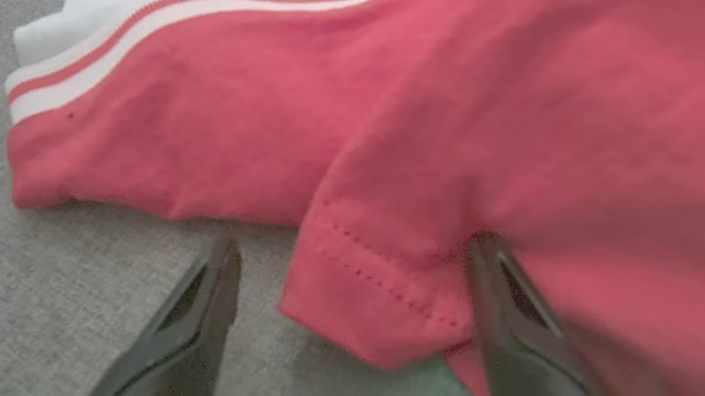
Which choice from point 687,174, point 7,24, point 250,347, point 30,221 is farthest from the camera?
point 7,24

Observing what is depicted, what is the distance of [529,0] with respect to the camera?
0.093 metres

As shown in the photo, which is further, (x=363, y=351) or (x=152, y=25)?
(x=152, y=25)

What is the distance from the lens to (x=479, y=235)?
0.337ft

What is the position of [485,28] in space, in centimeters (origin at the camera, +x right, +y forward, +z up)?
(2.2, 9.4, 2.8)

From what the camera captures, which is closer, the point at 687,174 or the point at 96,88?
the point at 687,174

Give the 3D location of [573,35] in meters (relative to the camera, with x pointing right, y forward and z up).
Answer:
(0.035, 0.092, 0.026)

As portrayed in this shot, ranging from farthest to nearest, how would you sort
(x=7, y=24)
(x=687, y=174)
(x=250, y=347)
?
(x=7, y=24) > (x=250, y=347) > (x=687, y=174)

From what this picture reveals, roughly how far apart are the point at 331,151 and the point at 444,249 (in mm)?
29

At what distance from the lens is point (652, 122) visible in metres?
0.086

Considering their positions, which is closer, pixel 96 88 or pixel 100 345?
pixel 100 345

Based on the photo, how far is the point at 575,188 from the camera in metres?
0.092

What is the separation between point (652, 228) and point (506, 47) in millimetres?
36

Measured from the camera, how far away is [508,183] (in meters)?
0.097

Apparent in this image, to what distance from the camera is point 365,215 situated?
0.099 m

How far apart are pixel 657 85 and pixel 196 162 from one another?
0.275 ft

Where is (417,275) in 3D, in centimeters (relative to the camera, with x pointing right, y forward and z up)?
(1.2, 10.2, -1.4)

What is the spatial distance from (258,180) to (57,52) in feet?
0.222

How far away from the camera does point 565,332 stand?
0.083 m

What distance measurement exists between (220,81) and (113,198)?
0.034 meters

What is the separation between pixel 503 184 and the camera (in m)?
0.098

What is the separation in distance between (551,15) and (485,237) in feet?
0.126

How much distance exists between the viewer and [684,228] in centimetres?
8.4
